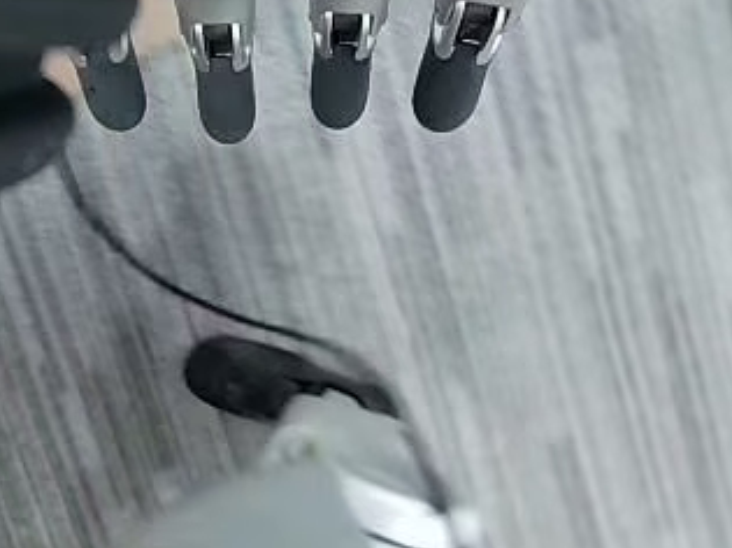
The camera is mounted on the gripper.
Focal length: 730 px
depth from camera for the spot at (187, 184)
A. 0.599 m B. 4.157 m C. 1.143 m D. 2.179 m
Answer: A. 0.599 m
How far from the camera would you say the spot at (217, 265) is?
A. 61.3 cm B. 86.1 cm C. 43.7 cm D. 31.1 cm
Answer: A. 61.3 cm
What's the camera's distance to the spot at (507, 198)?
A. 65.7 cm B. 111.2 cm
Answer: A. 65.7 cm
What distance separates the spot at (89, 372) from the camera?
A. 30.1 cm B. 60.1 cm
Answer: B. 60.1 cm
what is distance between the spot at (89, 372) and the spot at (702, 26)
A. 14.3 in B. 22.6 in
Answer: B. 22.6 in
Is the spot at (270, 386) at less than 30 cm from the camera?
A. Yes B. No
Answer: B. No
